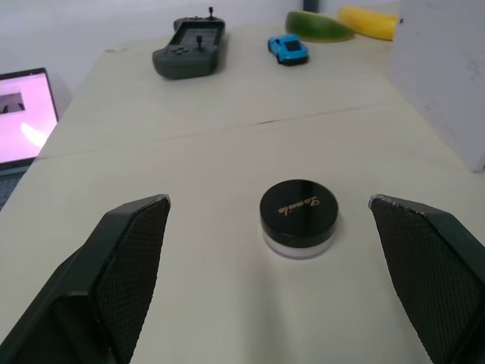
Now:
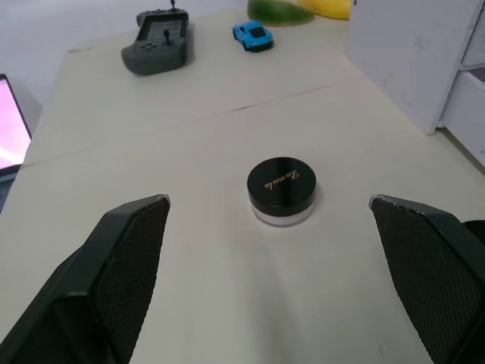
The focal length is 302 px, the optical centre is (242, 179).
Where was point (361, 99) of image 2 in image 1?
[399, 125]
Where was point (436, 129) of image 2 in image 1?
[484, 165]
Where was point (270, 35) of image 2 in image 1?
[306, 49]
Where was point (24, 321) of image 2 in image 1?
on the gripper
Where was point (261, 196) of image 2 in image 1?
[274, 221]
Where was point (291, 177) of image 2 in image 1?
[310, 204]
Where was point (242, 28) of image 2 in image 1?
[277, 40]
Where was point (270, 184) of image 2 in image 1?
[285, 209]
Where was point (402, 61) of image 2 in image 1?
[451, 87]
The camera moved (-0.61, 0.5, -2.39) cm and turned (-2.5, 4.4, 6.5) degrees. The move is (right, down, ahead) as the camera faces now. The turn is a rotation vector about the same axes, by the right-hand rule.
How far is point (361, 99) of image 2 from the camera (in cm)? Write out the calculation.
In image 1: (399, 125)
Lens distortion: small
Without the rotation = (399, 125) rotated by (2.5, -4.4, -6.5) degrees = (364, 98)
Disparity in x = 364 - 361 = 3 px, too small to triangulate
Estimated depth ~ 33.7 cm
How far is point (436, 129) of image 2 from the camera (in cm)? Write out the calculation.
In image 1: (484, 165)
Lens distortion: small
Without the rotation = (484, 165) rotated by (2.5, -4.4, -6.5) degrees = (445, 128)
Disparity in x = 445 - 436 = 9 px, too small to triangulate
Estimated depth ~ 28.1 cm
